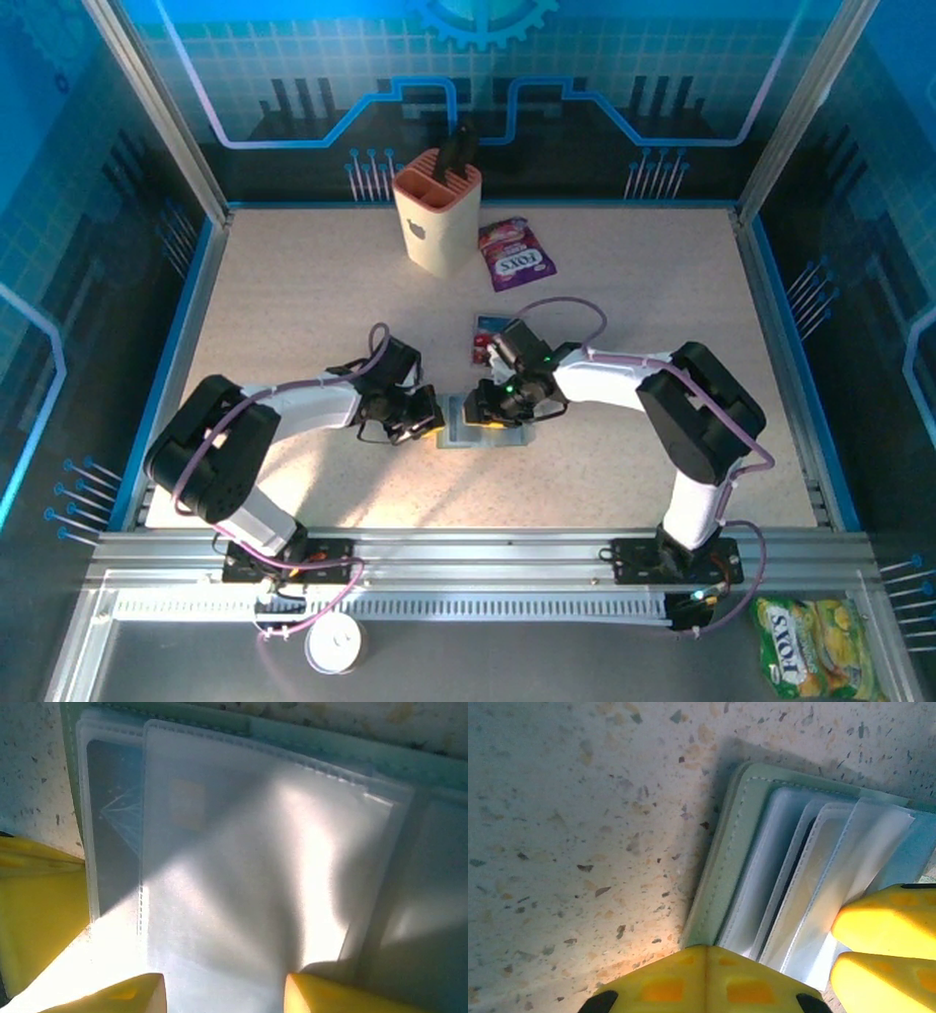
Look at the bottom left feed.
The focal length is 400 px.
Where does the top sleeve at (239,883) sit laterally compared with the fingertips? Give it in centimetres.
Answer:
0.3cm to the right
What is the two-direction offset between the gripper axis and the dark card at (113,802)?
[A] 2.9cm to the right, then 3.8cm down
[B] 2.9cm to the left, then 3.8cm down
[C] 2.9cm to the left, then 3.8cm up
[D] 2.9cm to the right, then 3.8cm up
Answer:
C
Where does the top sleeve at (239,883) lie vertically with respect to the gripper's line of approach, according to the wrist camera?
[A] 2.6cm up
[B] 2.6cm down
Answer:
A
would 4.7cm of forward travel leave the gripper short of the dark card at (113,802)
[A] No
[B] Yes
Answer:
A
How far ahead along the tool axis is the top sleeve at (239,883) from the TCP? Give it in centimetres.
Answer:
0.6cm
